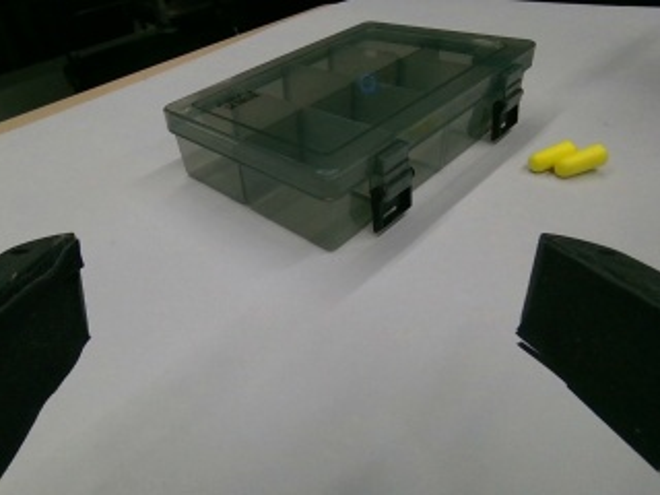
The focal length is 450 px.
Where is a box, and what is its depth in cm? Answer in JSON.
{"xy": [322, 133], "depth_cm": 22.4}
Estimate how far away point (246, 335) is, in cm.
18.5
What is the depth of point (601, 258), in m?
0.08
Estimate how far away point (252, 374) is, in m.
0.17
